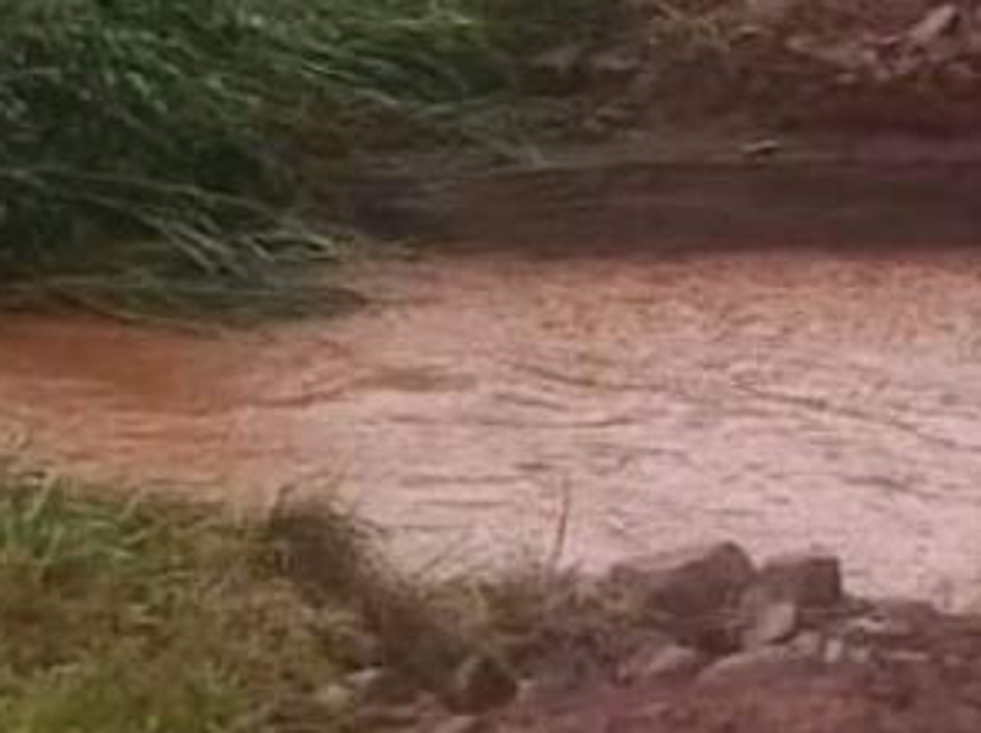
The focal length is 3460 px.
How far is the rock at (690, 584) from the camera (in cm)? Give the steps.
Edges: (616, 602), (756, 574)
True size ≈ 31.7 cm
Size in the image = √((756 − 616)² + (602 − 574)²) = 143 px
Distance = focal length × true size ÷ size in the image = 3460 × 31.7 ÷ 143 = 767.0 cm
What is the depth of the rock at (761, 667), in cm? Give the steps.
Edges: (698, 677), (810, 656)
True size ≈ 23.6 cm
Size in the image = √((810 − 698)² + (677 − 656)²) = 114 px
Distance = focal length × true size ÷ size in the image = 3460 × 23.6 ÷ 114 = 716.3 cm
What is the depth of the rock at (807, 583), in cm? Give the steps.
Edges: (757, 582), (845, 582)
True size ≈ 19.7 cm
Size in the image = 845 − 757 = 88 px
Distance = focal length × true size ÷ size in the image = 3460 × 19.7 ÷ 88 = 774.6 cm
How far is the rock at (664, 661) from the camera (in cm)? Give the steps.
Edges: (625, 666), (704, 658)
True size ≈ 16.6 cm
Size in the image = √((704 − 625)² + (666 − 658)²) = 79 px
Distance = focal length × true size ÷ size in the image = 3460 × 16.6 ÷ 79 = 727.0 cm
